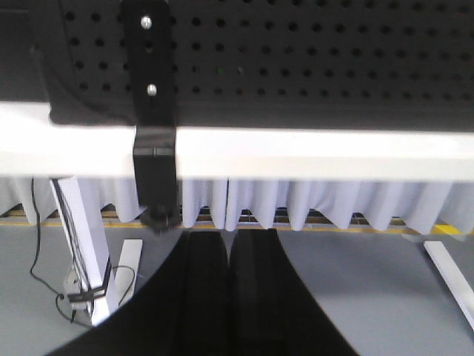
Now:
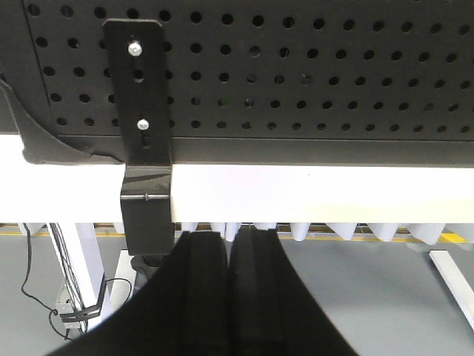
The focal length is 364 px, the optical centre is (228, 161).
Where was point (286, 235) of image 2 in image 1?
[285, 226]
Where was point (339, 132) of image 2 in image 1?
[318, 98]
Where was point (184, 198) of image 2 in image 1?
[186, 153]
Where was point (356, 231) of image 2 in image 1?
[352, 222]
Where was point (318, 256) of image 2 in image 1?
[315, 247]
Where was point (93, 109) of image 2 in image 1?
[110, 75]
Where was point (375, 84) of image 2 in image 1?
[347, 54]
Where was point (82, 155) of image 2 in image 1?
[100, 117]
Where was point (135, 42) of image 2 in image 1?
[146, 16]
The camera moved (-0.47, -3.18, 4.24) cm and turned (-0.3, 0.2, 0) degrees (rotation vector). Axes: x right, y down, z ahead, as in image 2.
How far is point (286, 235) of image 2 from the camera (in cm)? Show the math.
In image 1: (285, 226)
Lens distortion: small
Corrected for the turn = (285, 226) rotated by (0.3, -0.2, 0) degrees = (284, 224)
Disparity in y = 224 - 235 = -11 px
Pixels from centre = 224 - 161 = 63 px
Depth = (focal length × move down - pixels from centre × move ahead) / disparity = (364 × (-3.18) - 63 × 4.24) / (-11) = (-1157.52 - 267.12) / (-11) = -1424.64 / (-11) = 129.5 cm
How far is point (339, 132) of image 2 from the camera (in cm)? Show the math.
In image 1: (318, 98)
Lens distortion: small
Corrected for the turn = (318, 98) rotated by (0.3, -0.2, 0) degrees = (317, 96)
Disparity in y = 96 - 132 = -36 px
Pixels from centre = 96 - 161 = -65 px
Depth = (focal length × move down - pixels from centre × move ahead) / disparity = (364 × (-3.18) - (-65) × 4.24) / (-36) = (-1157.52 - (-275.6)) / (-36) = -881.92 / (-36) = 24.5 cm
